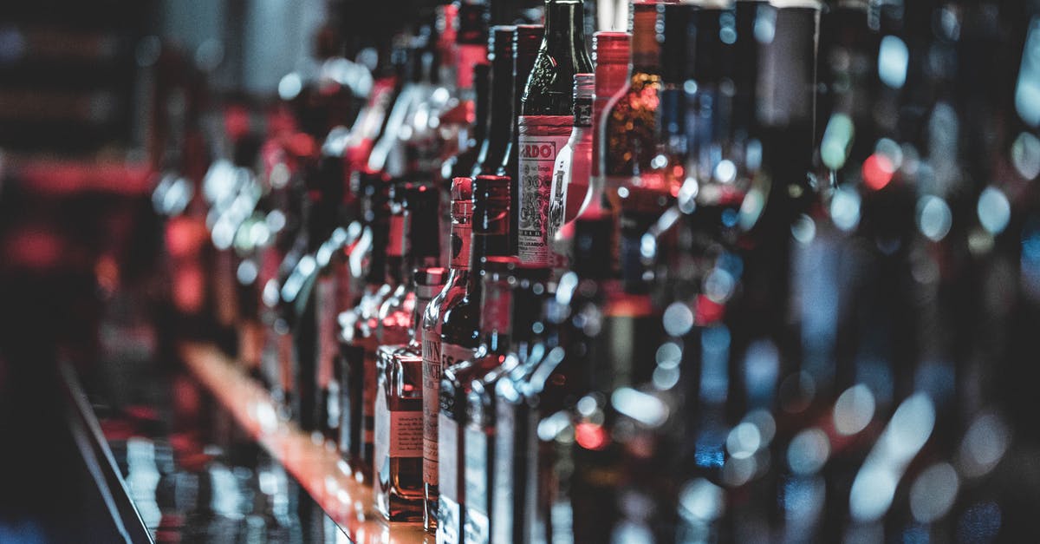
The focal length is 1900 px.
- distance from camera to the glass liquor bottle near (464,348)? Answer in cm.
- 151.6 cm.
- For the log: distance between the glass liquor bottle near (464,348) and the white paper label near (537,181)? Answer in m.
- 0.154 m.
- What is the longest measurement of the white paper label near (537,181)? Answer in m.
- 0.121 m.
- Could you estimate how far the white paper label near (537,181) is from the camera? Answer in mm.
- 1561 mm.
